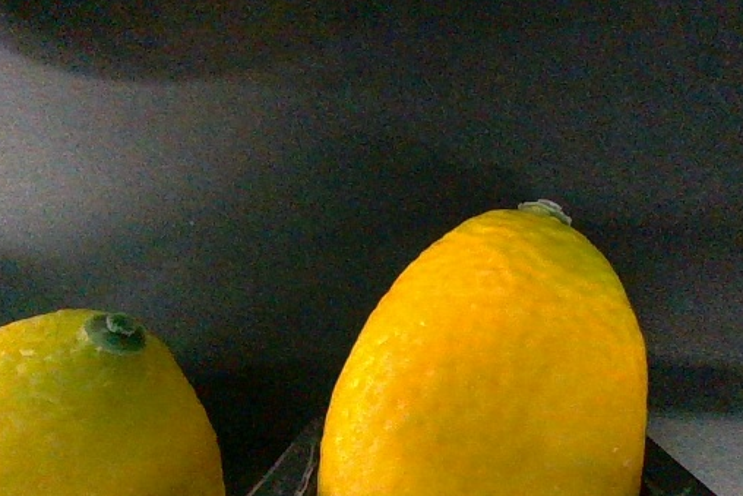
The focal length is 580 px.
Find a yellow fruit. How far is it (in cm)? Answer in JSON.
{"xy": [484, 426], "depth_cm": 6.9}
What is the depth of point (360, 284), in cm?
12.0
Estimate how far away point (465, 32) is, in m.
0.116
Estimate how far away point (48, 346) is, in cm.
8.4
